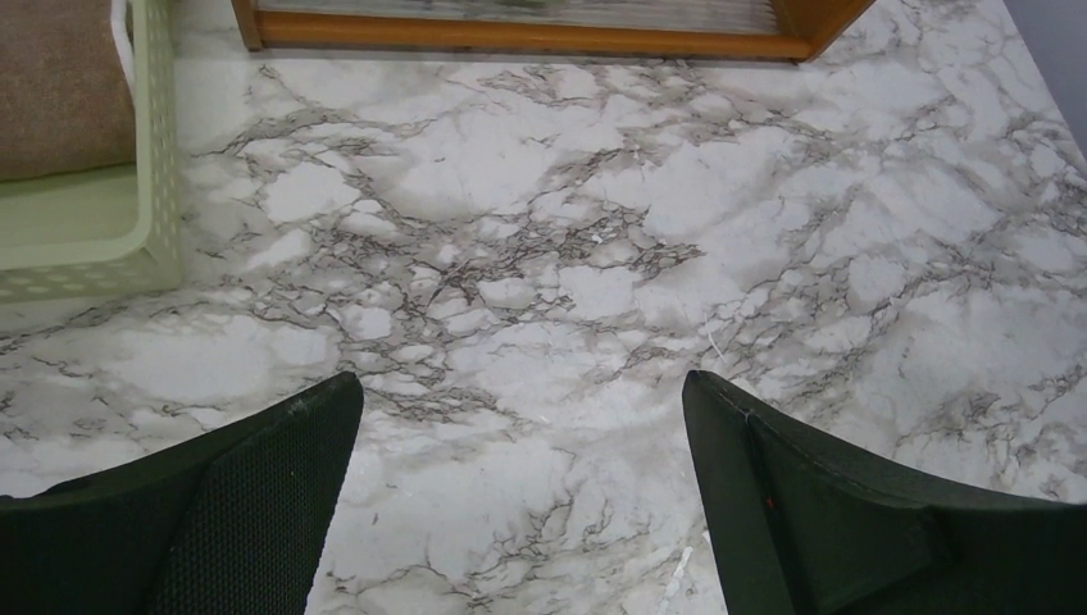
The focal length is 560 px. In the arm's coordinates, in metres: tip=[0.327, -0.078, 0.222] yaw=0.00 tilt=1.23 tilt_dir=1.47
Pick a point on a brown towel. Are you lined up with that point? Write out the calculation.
Brown towel: at (66, 101)
Spot straight below the gripper: (436, 456)
Gap right in the image: about -0.208 m
Gap up in the image: about 0.170 m
Image right, in the arm's axes = (cos(yaw), sin(yaw)) = (cos(0.00), sin(0.00)) = (1.000, 0.000)
Image up, in the arm's axes = (-sin(yaw), cos(yaw)) = (0.000, 1.000)
Move = gap right * image right + gap up * image up = -0.208 * (1.000, 0.000) + 0.170 * (0.000, 1.000) = (-0.208, 0.170) m
Goal = tip + move = (0.327, -0.078) + (-0.208, 0.170) = (0.119, 0.092) m
Distance to move = sqrt((-0.208)^2 + 0.170^2) = 0.269 m
Lined up (within 0.02 m)? 0.269 >= 0.02, so no
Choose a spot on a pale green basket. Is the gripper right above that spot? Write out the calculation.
Pale green basket: at (89, 223)
Spot straight below the gripper: (436, 456)
Gap right in the image: about -0.206 m
Gap up in the image: about 0.124 m
Image right, in the arm's axes = (cos(yaw), sin(yaw)) = (cos(0.00), sin(0.00)) = (1.000, 0.000)
Image up, in the arm's axes = (-sin(yaw), cos(yaw)) = (0.000, 1.000)
Move = gap right * image right + gap up * image up = -0.206 * (1.000, 0.000) + 0.124 * (0.000, 1.000) = (-0.206, 0.124) m
Goal = tip + move = (0.327, -0.078) + (-0.206, 0.124) = (0.121, 0.046) m
Distance to move = sqrt((-0.206)^2 + 0.124^2) = 0.240 m
Lined up (within 0.02 m)? 0.240 >= 0.02, so no
